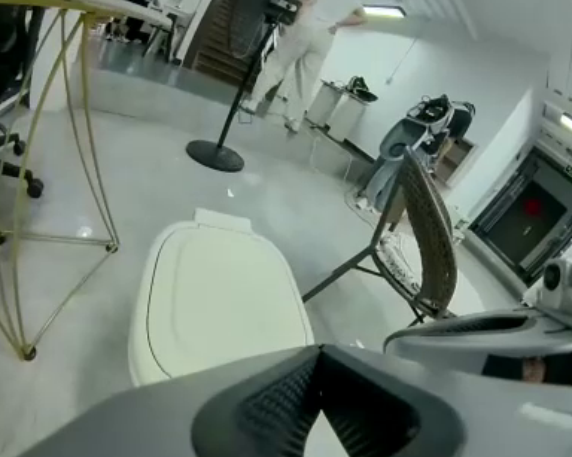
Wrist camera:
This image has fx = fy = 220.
Range to the point @ column 215, row 301?
=> approx. 0.26 m
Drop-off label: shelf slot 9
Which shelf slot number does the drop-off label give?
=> The label gives shelf slot 9.
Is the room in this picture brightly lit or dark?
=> The room is brightly lit.
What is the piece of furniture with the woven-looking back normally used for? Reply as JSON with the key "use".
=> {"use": "sitting on"}
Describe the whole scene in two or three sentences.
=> The view is a tilted look across an indoor room with a pale floor and white walls. A pale, rounded-rectangular object with a flat top sits in front of the gripper, with a chair with a woven-looking back to its right and a thin yellowish metal frame to the left. In the background, a person in light clothing stands near various pieces of equipment.
